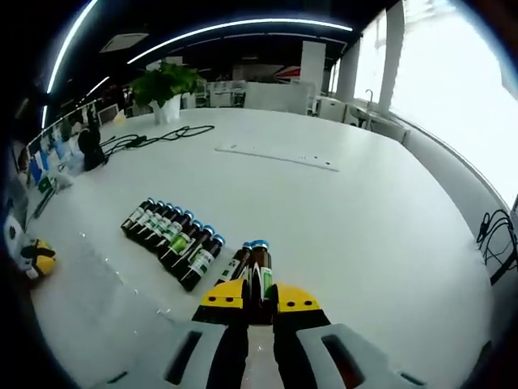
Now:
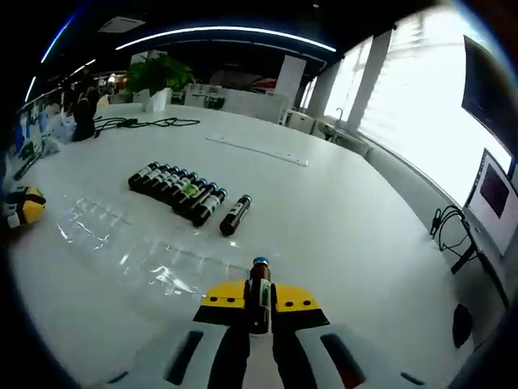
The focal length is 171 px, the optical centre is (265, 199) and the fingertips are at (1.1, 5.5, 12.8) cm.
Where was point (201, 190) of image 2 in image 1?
[190, 242]
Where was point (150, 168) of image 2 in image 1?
[142, 208]
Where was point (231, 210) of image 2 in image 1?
[230, 264]
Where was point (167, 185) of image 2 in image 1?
[156, 235]
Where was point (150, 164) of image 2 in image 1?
[142, 204]
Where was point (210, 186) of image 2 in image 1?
[204, 233]
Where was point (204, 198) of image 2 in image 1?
[193, 253]
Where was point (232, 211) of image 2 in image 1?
[230, 267]
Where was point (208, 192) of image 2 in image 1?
[199, 243]
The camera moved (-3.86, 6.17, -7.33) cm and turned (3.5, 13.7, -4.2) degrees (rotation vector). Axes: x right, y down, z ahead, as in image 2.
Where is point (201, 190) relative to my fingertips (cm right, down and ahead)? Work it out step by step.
Match in image 1: (190, 242)
Lens distortion: small
Corrected for the turn = (190, 242) rotated by (-3.5, -13.7, 4.2) degrees = (128, 253)
Parallax in x = 128 − 201 = -73 px
Pixels from centre = 128 − 265 = -137 px
Depth = (focal length × move right − pixels from centre × move ahead) ÷ parallax = (171 × (-3.86) − (-137) × (-7.33)) ÷ (-73) = (-660.06 − 1004.21) ÷ (-73) = -1664.27 ÷ (-73) = 22.8 cm
Right of the camera ≈ -9.1 cm
Down from the camera ≈ -1.2 cm
Offset = (right, down, depth) − fingertips = (-9.1, -1.2, 22.8) − (1.1, 5.5, 12.8) = (-10.2, -6.7, 10.0) cm
If I closed now, would that point be between the fingertips? no
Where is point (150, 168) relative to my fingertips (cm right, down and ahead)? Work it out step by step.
Match in image 1: (142, 208)
Lens distortion: too large to triangulate
Depth by eye ≈ 23.3 cm
Right of the camera ≈ -19.0 cm
Down from the camera ≈ -5.2 cm
Offset = (right, down, depth) − fingertips = (-19.0, -5.2, 23.3) − (1.1, 5.5, 12.8) = (-20.1, -10.7, 10.5) cm
If I closed now, would that point be between the fingertips? no
